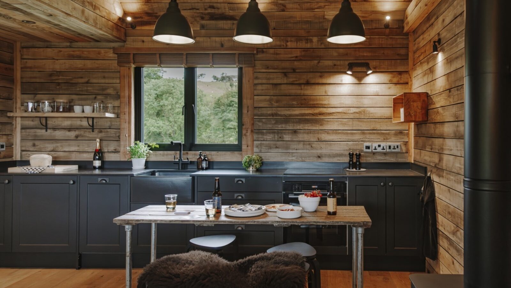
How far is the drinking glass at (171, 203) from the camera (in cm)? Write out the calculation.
Opposite edges: (170, 194), (170, 211)
Real size ≈ 11.9 cm
Apparent size = 211 − 194 = 17 px
Focal length ≈ 350 px
Distance = focal length × real size ÷ apparent size = 350 × 11.9 ÷ 17 = 245.0 cm
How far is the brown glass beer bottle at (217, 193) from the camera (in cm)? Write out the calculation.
Opposite edges: (217, 177), (217, 213)
Real size ≈ 24.2 cm
Apparent size = 213 − 177 = 36 px
Distance = focal length × real size ÷ apparent size = 350 × 24.2 ÷ 36 = 235.3 cm
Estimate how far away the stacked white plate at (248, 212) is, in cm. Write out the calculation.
Opposite edges: (224, 212), (265, 210)
Real size ≈ 26.6 cm
Apparent size = √((265 − 224)² + (212 − 210)²) = 41 px
Distance = focal length × real size ÷ apparent size = 350 × 26.6 ÷ 41 = 227.1 cm
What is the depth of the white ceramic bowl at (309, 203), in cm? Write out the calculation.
Opposite edges: (298, 199), (320, 199)
Real size ≈ 14.7 cm
Apparent size = 320 − 298 = 22 px
Distance = focal length × real size ÷ apparent size = 350 × 14.7 ÷ 22 = 233.9 cm
